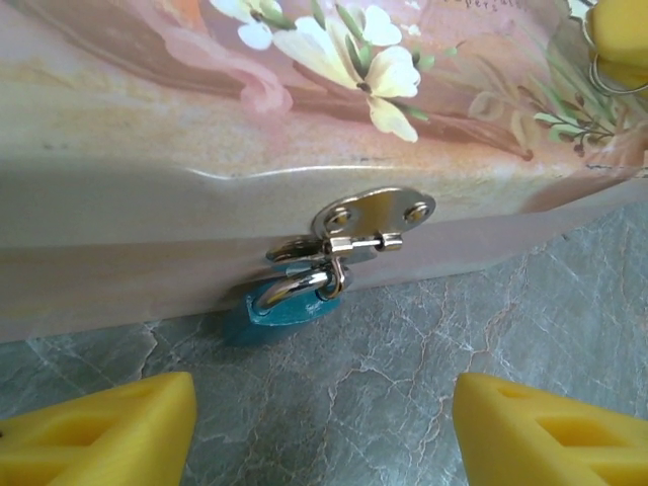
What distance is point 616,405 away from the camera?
7.07 inches

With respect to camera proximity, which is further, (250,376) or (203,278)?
(250,376)

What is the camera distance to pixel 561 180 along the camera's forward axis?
0.080m

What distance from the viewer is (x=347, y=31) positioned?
0.221 feet

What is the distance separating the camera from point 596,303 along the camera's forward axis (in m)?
0.204

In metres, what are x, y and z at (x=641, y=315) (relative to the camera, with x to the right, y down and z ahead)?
(0.176, 0.039, 0.215)

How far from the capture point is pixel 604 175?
8.6 centimetres

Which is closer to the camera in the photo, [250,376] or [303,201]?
[303,201]

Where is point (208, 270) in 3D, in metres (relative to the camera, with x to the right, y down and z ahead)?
(-0.023, 0.005, 0.081)

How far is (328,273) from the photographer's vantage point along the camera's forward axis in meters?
0.078

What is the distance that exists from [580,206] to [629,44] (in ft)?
0.125

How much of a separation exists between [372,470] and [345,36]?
0.121m

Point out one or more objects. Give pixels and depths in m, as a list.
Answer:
- metal hasp (370,225): 0.068 m
- small blue padlock (275,311): 0.096 m

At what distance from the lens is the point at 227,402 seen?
11.5cm

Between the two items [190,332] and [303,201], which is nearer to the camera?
[303,201]

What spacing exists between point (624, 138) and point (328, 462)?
118 millimetres

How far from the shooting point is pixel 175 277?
0.268ft

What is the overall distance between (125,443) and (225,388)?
0.181ft
